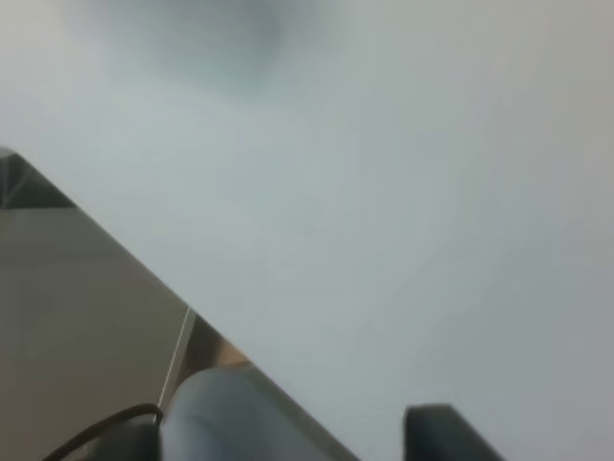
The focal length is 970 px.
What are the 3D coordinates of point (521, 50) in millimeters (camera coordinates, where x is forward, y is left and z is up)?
(196, -42, 36)

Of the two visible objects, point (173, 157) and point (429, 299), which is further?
point (173, 157)

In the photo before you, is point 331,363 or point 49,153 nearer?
point 331,363

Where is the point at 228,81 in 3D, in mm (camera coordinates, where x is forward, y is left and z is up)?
(258, 21, 40)

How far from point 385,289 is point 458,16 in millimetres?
63

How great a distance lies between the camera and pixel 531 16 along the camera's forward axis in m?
0.194

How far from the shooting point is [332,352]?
242mm

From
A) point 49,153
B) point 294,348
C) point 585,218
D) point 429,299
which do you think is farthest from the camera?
point 49,153

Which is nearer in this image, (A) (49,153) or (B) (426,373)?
(B) (426,373)

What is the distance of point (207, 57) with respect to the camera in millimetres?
263

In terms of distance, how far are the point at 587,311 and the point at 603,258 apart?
0.011m

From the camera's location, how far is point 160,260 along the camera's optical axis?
0.286 metres

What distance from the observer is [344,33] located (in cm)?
22.9

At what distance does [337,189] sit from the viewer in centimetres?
23.4

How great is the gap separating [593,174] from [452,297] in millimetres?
43

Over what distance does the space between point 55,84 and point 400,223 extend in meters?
0.151

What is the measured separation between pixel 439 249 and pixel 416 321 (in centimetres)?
1.8

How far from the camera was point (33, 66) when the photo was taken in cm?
32.9

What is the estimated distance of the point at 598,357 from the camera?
0.187m

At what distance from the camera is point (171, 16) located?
0.273 m

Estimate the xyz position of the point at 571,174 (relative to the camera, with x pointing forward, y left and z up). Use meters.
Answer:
(0.189, -0.050, 0.011)

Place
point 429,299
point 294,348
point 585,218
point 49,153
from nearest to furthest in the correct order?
point 585,218 < point 429,299 < point 294,348 < point 49,153

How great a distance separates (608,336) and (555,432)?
0.024m
